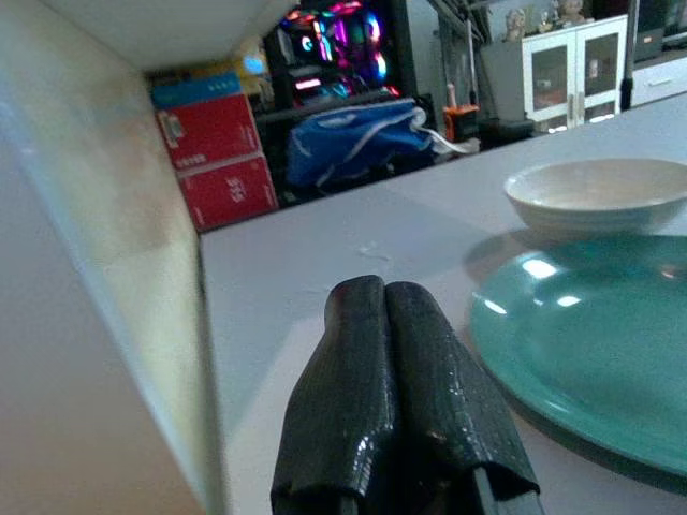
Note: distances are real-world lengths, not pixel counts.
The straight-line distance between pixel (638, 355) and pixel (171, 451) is 0.26 m.
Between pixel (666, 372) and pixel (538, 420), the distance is 0.08 m.
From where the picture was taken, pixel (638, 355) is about 0.25 m away.
